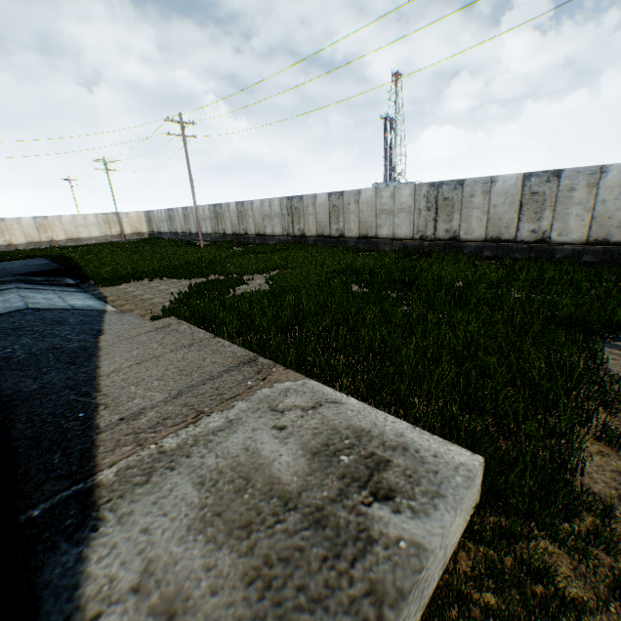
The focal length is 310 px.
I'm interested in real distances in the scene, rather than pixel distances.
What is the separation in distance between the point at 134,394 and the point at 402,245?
16422 mm

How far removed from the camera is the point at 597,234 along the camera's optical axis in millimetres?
12161

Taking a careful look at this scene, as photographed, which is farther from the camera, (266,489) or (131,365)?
(131,365)

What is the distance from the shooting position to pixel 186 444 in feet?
10.7

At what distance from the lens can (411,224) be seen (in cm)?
1726

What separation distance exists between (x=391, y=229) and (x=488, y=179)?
5.43 m

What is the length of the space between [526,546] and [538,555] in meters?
0.18

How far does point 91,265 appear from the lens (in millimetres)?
19221

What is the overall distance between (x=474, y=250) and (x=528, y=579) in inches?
599

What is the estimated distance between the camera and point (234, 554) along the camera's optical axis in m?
2.20

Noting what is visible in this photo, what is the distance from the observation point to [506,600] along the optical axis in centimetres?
234

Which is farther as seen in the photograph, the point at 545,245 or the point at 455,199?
the point at 455,199

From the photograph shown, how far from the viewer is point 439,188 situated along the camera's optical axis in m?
15.7

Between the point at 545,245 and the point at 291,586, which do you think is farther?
the point at 545,245

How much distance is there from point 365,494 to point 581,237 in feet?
49.4

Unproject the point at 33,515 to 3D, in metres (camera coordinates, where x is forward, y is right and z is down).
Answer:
(2.60, -2.29, 1.69)

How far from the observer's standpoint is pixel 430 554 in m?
2.12

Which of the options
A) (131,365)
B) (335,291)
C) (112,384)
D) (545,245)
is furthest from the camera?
(545,245)

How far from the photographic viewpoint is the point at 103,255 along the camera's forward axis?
2274 centimetres

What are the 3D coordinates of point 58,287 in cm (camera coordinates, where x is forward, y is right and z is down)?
(1374, -1106, -101)

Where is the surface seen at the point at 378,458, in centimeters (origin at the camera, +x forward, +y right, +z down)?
(294, 64, 139)

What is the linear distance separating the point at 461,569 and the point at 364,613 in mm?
1295

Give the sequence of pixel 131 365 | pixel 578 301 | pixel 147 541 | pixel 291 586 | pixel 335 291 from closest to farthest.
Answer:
pixel 291 586, pixel 147 541, pixel 131 365, pixel 578 301, pixel 335 291
